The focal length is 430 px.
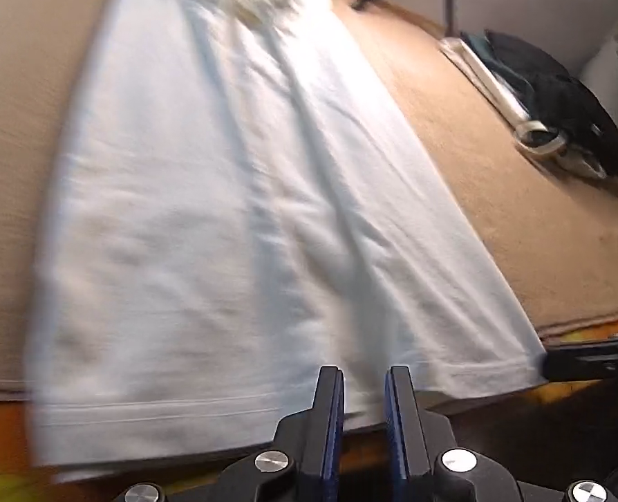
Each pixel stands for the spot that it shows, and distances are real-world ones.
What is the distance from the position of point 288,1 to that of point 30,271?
0.351 m

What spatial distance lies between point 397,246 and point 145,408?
13.0 centimetres

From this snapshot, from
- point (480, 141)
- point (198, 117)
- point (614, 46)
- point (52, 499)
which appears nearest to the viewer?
point (52, 499)

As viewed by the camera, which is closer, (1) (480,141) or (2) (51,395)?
(2) (51,395)

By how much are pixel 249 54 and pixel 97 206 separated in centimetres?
17.5

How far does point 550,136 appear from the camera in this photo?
40.2cm

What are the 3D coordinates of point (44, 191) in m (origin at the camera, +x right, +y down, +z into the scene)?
(-0.128, -0.030, 0.175)

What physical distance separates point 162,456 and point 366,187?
159 mm

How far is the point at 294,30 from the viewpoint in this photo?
331mm

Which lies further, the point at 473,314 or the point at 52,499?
the point at 473,314

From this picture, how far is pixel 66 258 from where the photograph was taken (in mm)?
145

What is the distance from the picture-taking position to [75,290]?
139 millimetres

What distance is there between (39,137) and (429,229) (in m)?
0.219

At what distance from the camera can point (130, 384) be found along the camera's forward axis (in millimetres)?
129

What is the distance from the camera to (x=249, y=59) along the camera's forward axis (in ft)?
0.914

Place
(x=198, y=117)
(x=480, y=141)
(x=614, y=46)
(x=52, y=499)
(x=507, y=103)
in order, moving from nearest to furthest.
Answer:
(x=52, y=499)
(x=198, y=117)
(x=480, y=141)
(x=507, y=103)
(x=614, y=46)

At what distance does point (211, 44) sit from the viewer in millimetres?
276

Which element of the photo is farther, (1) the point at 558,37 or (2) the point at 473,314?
(1) the point at 558,37

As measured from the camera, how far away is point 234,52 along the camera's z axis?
0.280 meters

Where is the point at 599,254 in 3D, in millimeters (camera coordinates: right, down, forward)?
(289, 0, 355)

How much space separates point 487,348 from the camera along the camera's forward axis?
178 millimetres

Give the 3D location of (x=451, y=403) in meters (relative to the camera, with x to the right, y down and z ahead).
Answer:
(0.055, 0.060, 0.154)

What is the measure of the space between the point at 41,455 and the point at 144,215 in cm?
10.3
